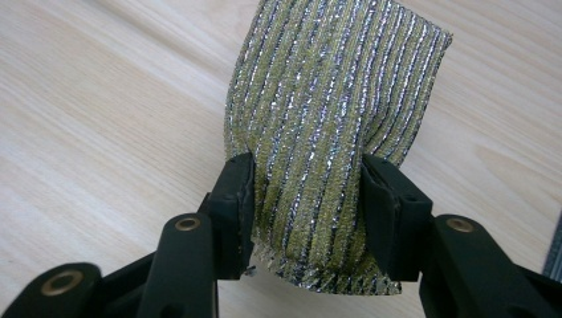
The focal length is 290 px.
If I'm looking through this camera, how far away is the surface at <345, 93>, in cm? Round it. 9
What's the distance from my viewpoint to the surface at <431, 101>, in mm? 181
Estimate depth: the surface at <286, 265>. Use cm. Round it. 9
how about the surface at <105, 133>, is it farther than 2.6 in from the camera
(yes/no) Yes.
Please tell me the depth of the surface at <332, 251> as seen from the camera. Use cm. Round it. 9
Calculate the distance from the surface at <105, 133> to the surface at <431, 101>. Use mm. 196
